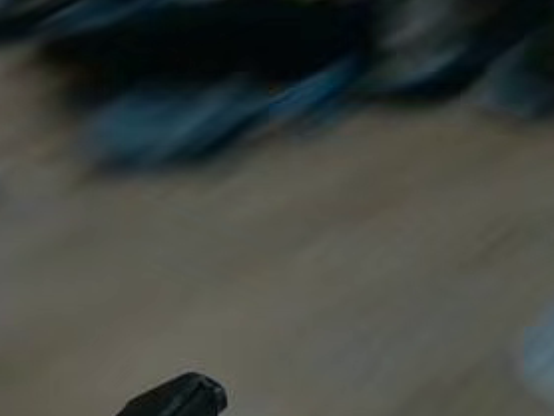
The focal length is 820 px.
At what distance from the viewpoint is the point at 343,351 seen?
259 mm

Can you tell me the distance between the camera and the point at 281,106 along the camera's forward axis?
0.430 metres

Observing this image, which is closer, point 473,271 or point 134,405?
point 134,405

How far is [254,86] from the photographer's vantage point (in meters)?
0.454

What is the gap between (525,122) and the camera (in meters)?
0.359

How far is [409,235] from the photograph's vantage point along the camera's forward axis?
1.004 feet

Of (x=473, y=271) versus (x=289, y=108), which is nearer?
(x=473, y=271)

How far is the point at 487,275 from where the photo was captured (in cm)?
27.3

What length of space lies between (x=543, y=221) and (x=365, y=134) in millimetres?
115

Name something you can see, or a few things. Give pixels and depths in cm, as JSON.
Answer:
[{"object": "table", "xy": [357, 415], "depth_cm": 23.3}]

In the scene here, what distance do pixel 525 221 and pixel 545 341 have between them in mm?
68

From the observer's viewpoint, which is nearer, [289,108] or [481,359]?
[481,359]

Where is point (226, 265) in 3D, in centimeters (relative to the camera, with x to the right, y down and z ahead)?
(-1.9, 2.3, 31.8)

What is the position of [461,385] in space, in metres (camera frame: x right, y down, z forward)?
(0.054, 0.052, 0.232)

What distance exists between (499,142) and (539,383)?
15.0 cm

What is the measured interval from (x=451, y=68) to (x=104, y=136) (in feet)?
0.602

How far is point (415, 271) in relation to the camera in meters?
0.285

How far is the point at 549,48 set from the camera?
0.402 m
